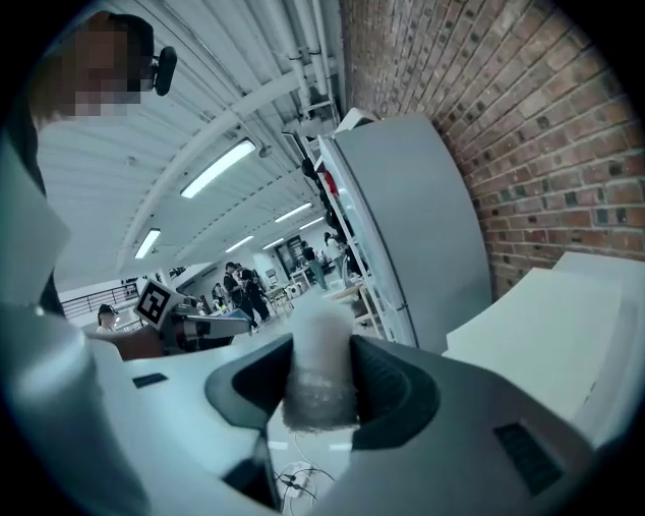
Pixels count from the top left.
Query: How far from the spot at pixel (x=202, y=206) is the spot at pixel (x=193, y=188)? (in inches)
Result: 48.7 in
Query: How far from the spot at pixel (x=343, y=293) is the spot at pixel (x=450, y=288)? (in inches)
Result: 30.7 in
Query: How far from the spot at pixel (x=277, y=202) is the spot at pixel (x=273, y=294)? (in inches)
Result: 93.4 in
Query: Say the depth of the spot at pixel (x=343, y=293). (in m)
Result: It's about 1.218 m away.
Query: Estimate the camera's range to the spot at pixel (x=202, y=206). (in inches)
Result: It's about 102.2 in away.
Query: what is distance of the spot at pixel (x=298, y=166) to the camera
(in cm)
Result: It's 295.9 cm away.
